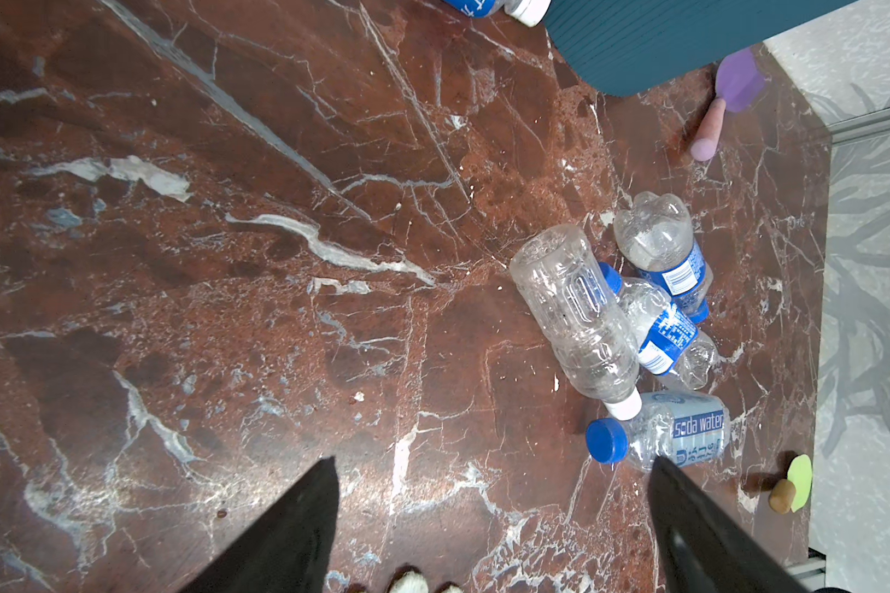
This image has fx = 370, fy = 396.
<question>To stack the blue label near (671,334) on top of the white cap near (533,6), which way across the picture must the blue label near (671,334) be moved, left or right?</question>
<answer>left</answer>
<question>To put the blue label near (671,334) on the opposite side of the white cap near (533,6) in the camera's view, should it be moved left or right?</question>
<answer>left</answer>
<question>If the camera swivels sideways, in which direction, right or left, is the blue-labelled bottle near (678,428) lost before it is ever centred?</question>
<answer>left</answer>
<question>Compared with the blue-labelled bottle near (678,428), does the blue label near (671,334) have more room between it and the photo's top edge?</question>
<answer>no</answer>
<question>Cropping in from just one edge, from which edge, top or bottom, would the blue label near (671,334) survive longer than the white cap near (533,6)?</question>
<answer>top</answer>
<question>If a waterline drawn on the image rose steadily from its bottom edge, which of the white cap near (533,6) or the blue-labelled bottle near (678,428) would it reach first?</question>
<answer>the blue-labelled bottle</answer>
